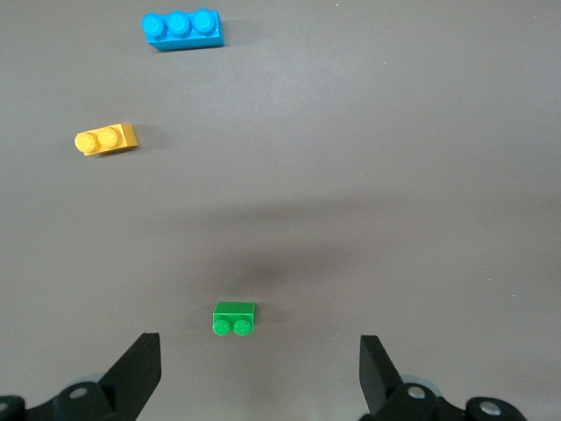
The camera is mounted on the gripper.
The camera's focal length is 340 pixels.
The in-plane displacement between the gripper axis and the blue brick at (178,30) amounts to 4.8 in to the left and 10.6 in up.
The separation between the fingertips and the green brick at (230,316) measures 15.3 in.
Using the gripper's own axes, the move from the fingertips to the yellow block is 8.5 in to the left, 5.6 in up and 12.1 in forward.
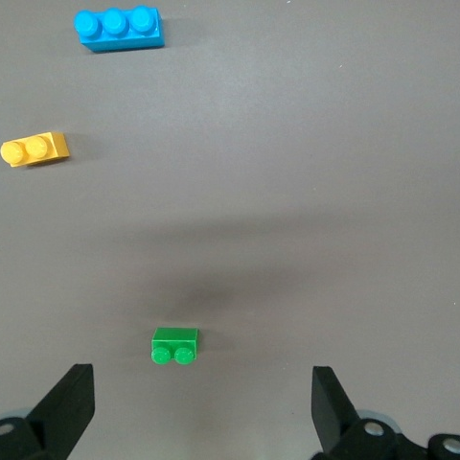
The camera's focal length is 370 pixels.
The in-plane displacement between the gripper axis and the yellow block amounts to 8.5 in to the left and 5.6 in up.
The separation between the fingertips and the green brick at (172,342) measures 15.2 in.
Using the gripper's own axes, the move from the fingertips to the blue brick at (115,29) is 4.7 in to the left, 10.7 in up and 11.0 in forward.
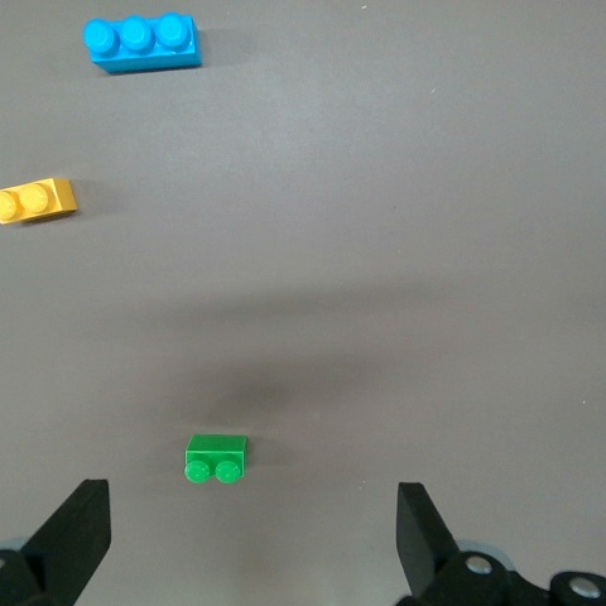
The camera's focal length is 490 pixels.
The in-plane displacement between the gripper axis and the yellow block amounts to 8.5 in to the left and 5.6 in up.
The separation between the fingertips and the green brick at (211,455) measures 15.3 in.
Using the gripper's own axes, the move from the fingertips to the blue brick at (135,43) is 4.8 in to the left, 10.6 in up and 11.1 in forward.
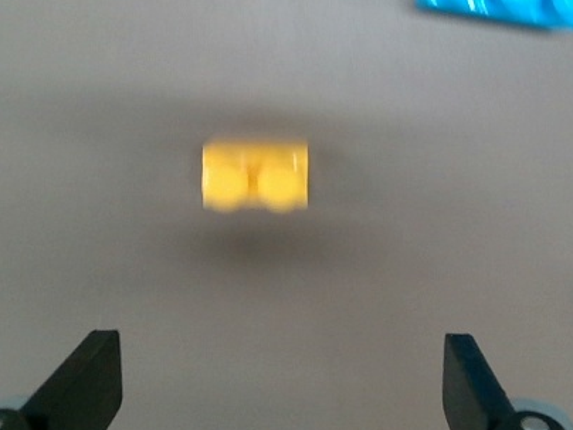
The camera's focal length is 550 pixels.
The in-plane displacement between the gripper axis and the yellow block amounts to 1.3 in to the left and 1.1 in up.
